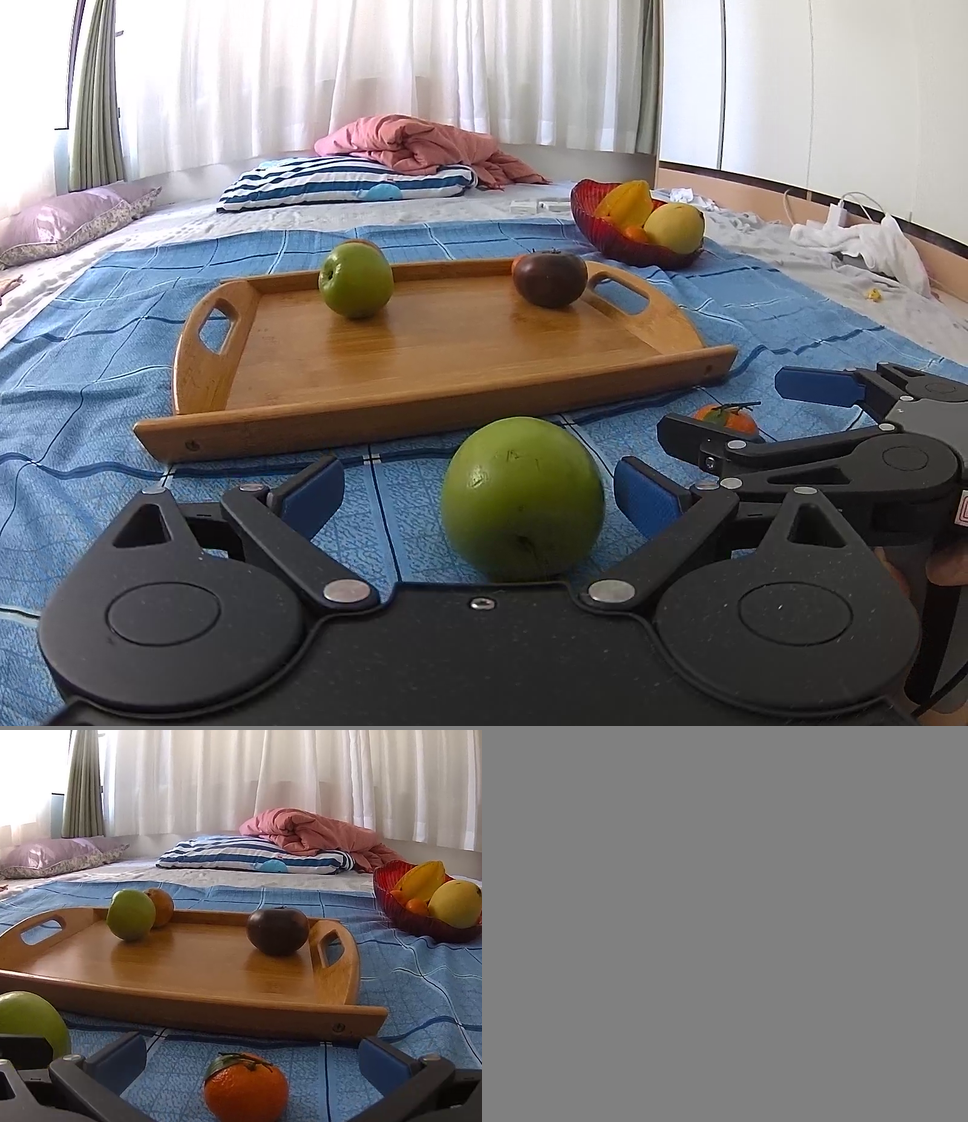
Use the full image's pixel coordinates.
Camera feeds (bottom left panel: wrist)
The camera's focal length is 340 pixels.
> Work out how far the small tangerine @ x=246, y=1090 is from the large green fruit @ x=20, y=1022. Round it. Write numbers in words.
Twelve centimetres.
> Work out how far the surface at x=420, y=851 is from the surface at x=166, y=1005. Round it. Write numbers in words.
One hundred seventy-six centimetres.
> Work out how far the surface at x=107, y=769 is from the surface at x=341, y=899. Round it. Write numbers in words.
One hundred sixty-nine centimetres.
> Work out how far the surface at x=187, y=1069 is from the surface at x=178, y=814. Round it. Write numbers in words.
One hundred seventy-seven centimetres.
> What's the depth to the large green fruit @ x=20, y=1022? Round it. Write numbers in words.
Fourteen centimetres.
